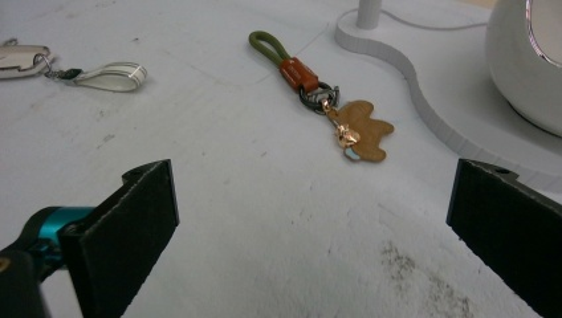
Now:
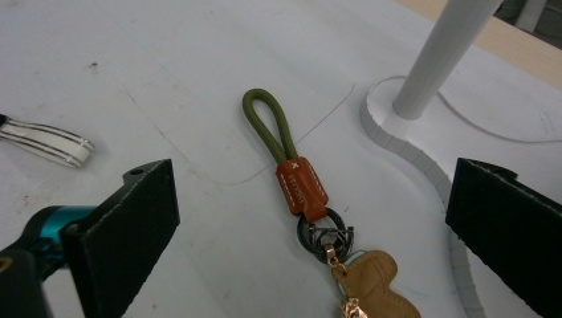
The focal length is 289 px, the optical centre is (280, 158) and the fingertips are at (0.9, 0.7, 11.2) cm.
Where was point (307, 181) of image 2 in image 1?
[301, 68]
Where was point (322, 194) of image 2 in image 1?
[314, 74]
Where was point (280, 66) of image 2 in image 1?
[272, 20]
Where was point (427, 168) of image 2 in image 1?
[387, 56]
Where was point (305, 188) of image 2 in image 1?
[301, 72]
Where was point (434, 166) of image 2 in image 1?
[390, 49]
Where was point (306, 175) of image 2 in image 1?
[300, 65]
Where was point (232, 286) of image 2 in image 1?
[258, 135]
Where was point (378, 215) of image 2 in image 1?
[356, 85]
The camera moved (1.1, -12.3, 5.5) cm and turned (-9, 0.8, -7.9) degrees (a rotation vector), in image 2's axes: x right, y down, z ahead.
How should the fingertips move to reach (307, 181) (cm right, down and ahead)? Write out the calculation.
Match in image 1: (301, 68)
Lens distortion: small
Without the rotation = (301, 68) rotated by (9, -0.8, 7.9) degrees = (314, 19)
Disparity in y = 19 − 181 = -162 px
Pixels from centre = 19 − 158 = -139 px
Depth = (focal length × move down − pixels from centre × move ahead) ÷ disparity = (289 × (-12.3) − (-139) × 5.5) ÷ (-162) = (-3554.7 − (-764.5)) ÷ (-162) = -2790.2 ÷ (-162) = 17.2 cm
Right of the camera = (x − centre x) × depth ÷ focal length = (307 − 280) × 17.2 ÷ 289 = 1.6 cm
Down from the camera = (y − centre y) × depth ÷ focal length = (181 − 158) × 17.2 ÷ 289 = 1.4 cm
From the fingertips = (right, down, depth) − fingertips = (1.6, 1.4, 17.2) − (0.9, 0.7, 11.2) = (0.7, 0.7, 6.0) cm
Between the fingers? no
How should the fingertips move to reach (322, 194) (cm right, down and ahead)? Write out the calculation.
Match in image 1: (314, 74)
Lens distortion: small
Without the rotation = (314, 74) rotated by (9, -0.8, 7.9) degrees = (327, 28)
Disparity in y = 28 − 194 = -166 px
Pixels from centre = 28 − 158 = -130 px
Depth = (focal length × move down − pixels from centre × move ahead) ÷ disparity = (289 × (-12.3) − (-130) × 5.5) ÷ (-166) = (-3554.7 − (-715)) ÷ (-166) = -2839.7 ÷ (-166) = 17.1 cm
Right of the camera = (x − centre x) × depth ÷ focal length = (322 − 280) × 17.1 ÷ 289 = 2.5 cm
Down from the camera = (y − centre y) × depth ÷ focal length = (194 − 158) × 17.1 ÷ 289 = 2.1 cm
From the fingertips = (right, down, depth) − fingertips = (2.5, 2.1, 17.1) − (0.9, 0.7, 11.2) = (1.6, 1.4, 5.9) cm
Between the fingers? no
